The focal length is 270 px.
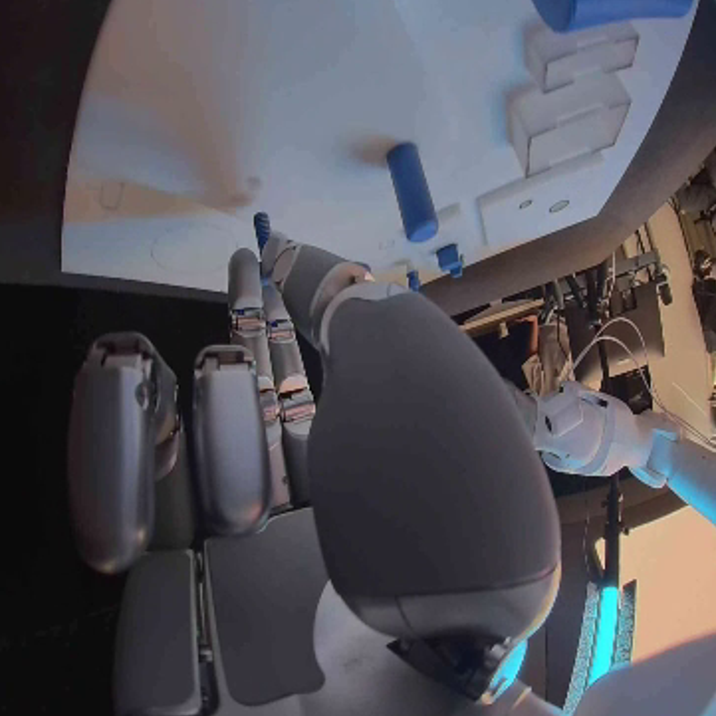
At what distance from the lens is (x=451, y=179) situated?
0.532 ft

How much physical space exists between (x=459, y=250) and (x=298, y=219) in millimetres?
181

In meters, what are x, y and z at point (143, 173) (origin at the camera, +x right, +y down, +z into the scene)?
(-0.101, -0.070, 0.089)

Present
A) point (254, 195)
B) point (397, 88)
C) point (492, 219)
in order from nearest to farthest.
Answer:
point (397, 88) → point (254, 195) → point (492, 219)

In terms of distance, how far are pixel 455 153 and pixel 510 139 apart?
0.120ft

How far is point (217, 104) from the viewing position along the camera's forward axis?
7.6cm

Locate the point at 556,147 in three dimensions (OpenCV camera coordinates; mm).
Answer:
(117, -95, 112)

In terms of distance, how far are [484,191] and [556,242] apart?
0.833 ft

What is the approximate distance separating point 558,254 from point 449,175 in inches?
15.28

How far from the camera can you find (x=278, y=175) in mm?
126

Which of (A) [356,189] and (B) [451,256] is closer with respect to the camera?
(A) [356,189]

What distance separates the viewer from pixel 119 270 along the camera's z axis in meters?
0.146

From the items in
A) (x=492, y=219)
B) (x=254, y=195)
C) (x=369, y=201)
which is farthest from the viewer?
(x=492, y=219)

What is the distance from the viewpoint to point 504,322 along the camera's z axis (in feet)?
5.910

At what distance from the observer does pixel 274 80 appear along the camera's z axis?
0.076 meters

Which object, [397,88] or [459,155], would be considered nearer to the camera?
[397,88]

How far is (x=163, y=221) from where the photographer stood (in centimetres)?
12.5

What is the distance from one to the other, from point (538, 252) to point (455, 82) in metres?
0.363

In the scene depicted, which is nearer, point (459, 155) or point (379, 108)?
point (379, 108)

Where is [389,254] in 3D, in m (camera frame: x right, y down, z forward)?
(0.032, -0.083, 0.260)

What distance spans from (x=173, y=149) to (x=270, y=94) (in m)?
0.048

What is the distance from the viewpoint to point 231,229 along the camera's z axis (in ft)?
0.509

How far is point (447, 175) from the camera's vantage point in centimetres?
15.8
